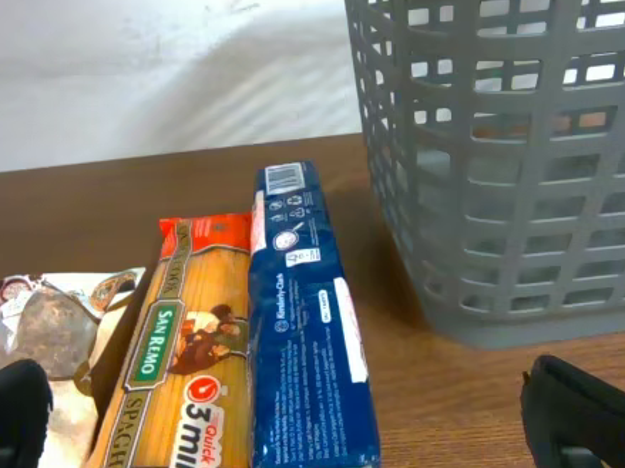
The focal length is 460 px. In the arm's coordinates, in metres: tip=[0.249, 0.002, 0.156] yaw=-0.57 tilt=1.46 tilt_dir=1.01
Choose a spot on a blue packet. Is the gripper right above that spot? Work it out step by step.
Blue packet: at (306, 336)
Spot straight below the gripper: below the picture
Gap right in the picture ~ -0.005 m
Gap up in the picture ~ 0.102 m
Picture right, in the arm's axes = (cos(yaw), sin(yaw)) = (cos(-0.57), sin(-0.57)) = (0.842, -0.540)
Picture up, in the arm's axes = (-sin(yaw), cos(yaw)) = (0.540, 0.842)
Move = gap right * picture right + gap up * picture up = -0.005 * (0.842, -0.540) + 0.102 * (0.540, 0.842) = (0.051, 0.089) m
Target = tip + move = (0.249, 0.002) + (0.051, 0.089) = (0.300, 0.091) m
Distance to move = sqrt(0.051**2 + 0.089**2) = 0.103 m
Lined up (within 0.02 m)? 0.103 >= 0.02, so no
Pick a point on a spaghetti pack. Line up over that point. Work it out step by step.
Spaghetti pack: at (178, 363)
Spot straight below the gripper: below the picture
Gap right in the picture ~ -0.088 m
Gap up in the picture ~ 0.130 m
Picture right, in the arm's axes = (cos(yaw), sin(yaw)) = (cos(-0.57), sin(-0.57)) = (0.842, -0.540)
Picture up, in the arm's axes = (-sin(yaw), cos(yaw)) = (0.540, 0.842)
Move = gap right * picture right + gap up * picture up = -0.088 * (0.842, -0.540) + 0.130 * (0.540, 0.842) = (-0.004, 0.157) m
Target = tip + move = (0.249, 0.002) + (-0.004, 0.157) = (0.245, 0.159) m
Distance to move = sqrt((-0.004)**2 + 0.157**2) = 0.157 m
Lined up already (within 0.02 m)? 0.157 >= 0.02, so no
